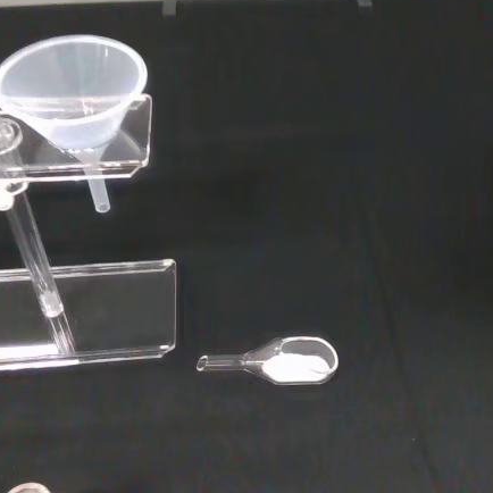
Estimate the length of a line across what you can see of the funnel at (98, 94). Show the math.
Physical size ≈ 7.7 cm
Edge pixels: (49, 141), (139, 56)
Apparent size = sqrt((139 - 49)^2 + (141 - 56)^2) = 124 px
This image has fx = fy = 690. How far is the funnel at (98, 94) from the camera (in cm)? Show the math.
Distance from the camera = focal length * physical size / apparent size = 690 * 7.7 / 124 = 42.8 cm
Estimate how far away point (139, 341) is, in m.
0.55
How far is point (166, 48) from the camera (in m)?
0.87
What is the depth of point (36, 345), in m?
0.55
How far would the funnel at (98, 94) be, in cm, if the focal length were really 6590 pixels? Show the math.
Distance from the camera = focal length * physical size / apparent size = 6590 * 7.7 / 124 = 409.2 cm
